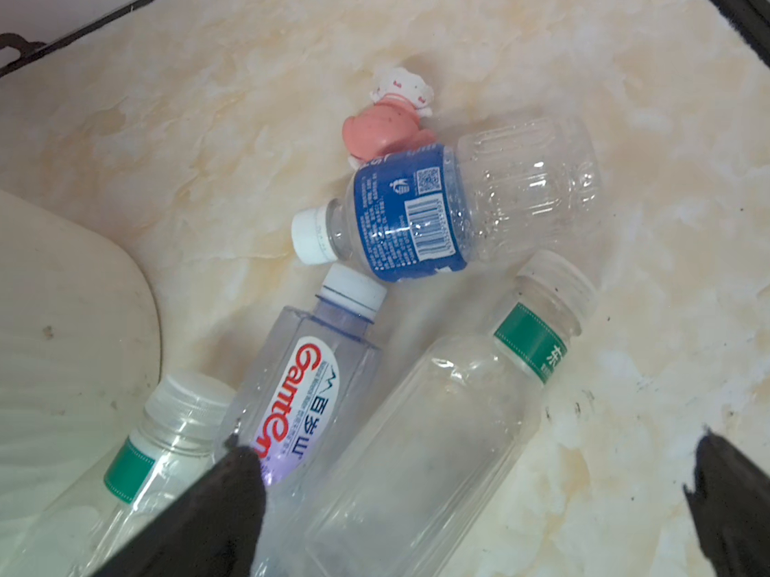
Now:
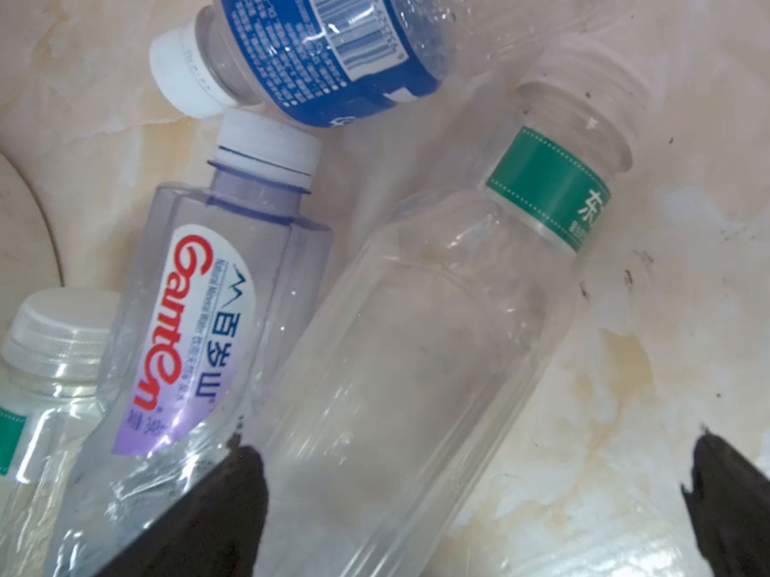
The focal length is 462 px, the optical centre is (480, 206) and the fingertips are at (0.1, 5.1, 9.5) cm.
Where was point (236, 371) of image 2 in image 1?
[317, 438]
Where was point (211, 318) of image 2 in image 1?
[311, 400]
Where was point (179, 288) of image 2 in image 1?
[296, 377]
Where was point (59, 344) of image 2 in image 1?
[186, 407]
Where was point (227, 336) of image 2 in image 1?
[318, 413]
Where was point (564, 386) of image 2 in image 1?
[530, 483]
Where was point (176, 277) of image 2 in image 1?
[295, 369]
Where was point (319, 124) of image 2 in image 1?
[390, 280]
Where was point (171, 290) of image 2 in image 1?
[290, 377]
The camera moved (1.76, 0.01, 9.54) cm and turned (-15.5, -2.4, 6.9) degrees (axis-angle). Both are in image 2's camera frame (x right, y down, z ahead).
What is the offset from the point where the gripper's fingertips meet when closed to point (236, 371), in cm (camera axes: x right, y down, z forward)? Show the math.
Match in image 1: (317, 438)
Lens distortion: small
With the camera's turn undone = (317, 438) rotated by (15.5, 2.4, -6.9) degrees = (371, 310)
Shift in x = 371 - 236 = 135 px
Pixels from centre = 371 - 480 = -109 px
Depth = (focal length * move right - pixels from centre * move ahead) / shift = (462 * 1.76 - (-109) * 9.54) / 135 = (813.12 - (-1039.86)) / 135 = 1852.98 / 135 = 13.7 cm
Right of the camera ≈ -7.2 cm
Down from the camera ≈ 4.6 cm
Offset = (right, down, depth) - fingertips = (-7.2, 4.6, 13.7) - (0.1, 5.1, 9.5) = (-7.3, -0.5, 4.2) cm
Would closing now pinch that exact spot? no
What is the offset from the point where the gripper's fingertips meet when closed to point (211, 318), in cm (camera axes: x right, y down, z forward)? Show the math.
Match in image 1: (311, 400)
Lens distortion: small
With the camera's turn undone = (311, 400) rotated by (15.5, 2.4, -6.9) degrees = (359, 279)
Shift in x = 359 - 211 = 148 px
Pixels from centre = 359 - 480 = -121 px
Depth = (focal length * move right - pixels from centre * move ahead) / shift = (462 * 1.76 - (-121) * 9.54) / 148 = (813.12 - (-1154.34)) / 148 = 1967.46 / 148 = 13.3 cm
Right of the camera ≈ -7.8 cm
Down from the camera ≈ 3.0 cm
Offset = (right, down, depth) - fingertips = (-7.8, 3.0, 13.3) - (0.1, 5.1, 9.5) = (-7.9, -2.1, 3.8) cm
Would closing now pinch that exact spot? no
